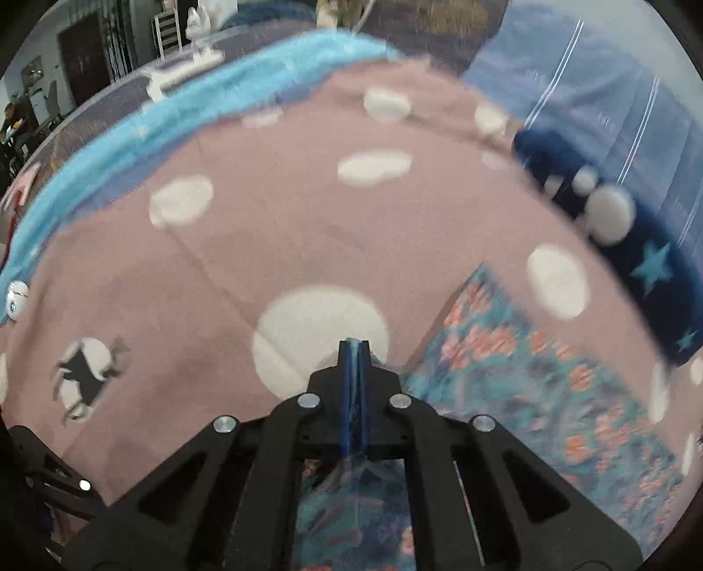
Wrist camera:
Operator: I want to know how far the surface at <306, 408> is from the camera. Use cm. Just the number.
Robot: 7.4
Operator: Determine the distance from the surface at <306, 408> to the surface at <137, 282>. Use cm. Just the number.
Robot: 17.8
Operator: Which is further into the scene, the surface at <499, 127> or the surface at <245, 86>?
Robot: surface at <499, 127>
